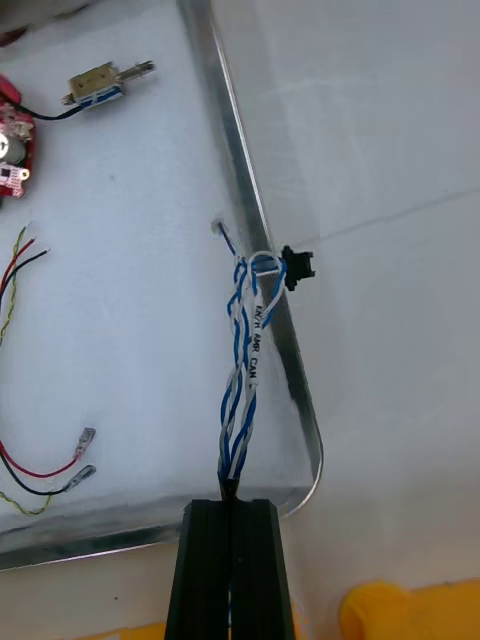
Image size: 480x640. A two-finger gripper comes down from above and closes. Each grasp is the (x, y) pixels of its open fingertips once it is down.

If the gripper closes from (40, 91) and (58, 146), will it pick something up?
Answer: No

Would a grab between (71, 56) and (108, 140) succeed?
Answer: Yes

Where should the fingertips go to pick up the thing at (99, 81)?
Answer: [[100, 61], [122, 115]]

